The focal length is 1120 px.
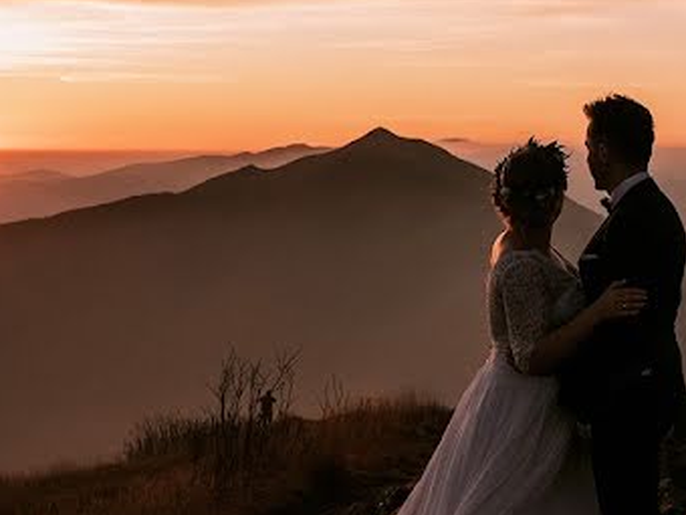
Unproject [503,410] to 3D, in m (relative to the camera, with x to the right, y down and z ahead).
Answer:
(0.81, 0.80, 5.95)

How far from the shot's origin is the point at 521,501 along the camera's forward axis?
5.86m

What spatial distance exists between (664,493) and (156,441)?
39.5 feet

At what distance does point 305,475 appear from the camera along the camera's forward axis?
14.9 m

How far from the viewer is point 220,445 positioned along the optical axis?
1639 cm

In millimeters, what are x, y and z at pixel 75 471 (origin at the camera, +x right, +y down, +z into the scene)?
(-4551, 3671, 18621)

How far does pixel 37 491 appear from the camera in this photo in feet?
53.5

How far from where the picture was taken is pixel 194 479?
14.8 m

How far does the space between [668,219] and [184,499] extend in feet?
30.4

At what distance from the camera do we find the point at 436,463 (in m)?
6.11

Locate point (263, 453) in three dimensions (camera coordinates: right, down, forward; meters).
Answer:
(-1.14, 2.80, 15.89)

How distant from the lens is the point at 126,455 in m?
20.3

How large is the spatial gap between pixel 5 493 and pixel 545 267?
1278 centimetres

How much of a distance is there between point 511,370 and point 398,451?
36.5 feet

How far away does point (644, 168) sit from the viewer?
572 cm

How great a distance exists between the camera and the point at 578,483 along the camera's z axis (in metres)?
6.06

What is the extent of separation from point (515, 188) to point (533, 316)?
638mm
